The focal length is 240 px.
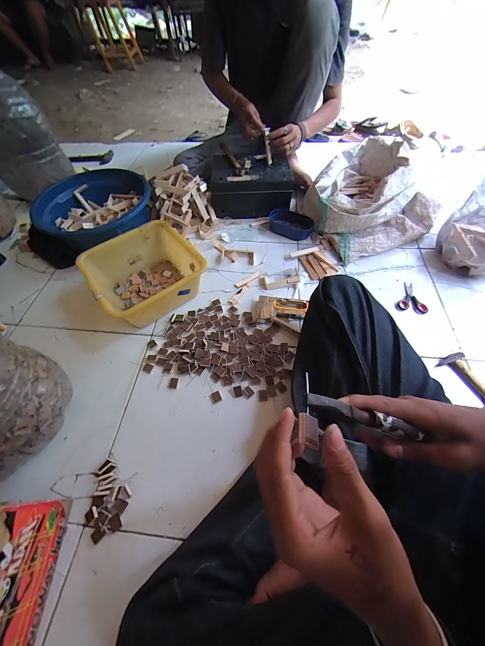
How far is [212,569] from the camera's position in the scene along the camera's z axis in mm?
326

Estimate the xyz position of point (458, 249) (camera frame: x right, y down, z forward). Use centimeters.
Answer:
(61.2, -20.8, 67.7)

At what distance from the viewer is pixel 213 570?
325 millimetres

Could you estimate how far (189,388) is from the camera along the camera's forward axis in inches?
22.11

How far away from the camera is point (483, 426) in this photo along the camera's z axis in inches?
8.84

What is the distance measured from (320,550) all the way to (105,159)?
156.5cm

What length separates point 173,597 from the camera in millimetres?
300

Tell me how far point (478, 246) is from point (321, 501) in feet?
2.550

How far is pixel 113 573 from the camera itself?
397 mm

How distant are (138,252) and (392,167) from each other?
3.079 feet

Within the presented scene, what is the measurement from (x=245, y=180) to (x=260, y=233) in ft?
0.571

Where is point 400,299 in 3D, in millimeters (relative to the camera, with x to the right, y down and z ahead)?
(453, -67, 682)

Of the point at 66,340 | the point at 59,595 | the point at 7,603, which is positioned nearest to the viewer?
the point at 7,603

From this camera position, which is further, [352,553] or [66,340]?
[66,340]

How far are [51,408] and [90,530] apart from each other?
0.745ft

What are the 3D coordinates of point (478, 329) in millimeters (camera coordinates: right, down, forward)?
(627, 17, 634)

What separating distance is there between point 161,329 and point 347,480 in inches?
22.17

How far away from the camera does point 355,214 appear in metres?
0.696

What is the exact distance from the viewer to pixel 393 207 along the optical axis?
2.395ft

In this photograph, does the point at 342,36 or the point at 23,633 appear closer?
the point at 23,633

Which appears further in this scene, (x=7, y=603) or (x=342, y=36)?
(x=342, y=36)

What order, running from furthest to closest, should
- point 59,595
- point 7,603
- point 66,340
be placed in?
point 66,340
point 59,595
point 7,603

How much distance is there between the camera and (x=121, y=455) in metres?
0.479
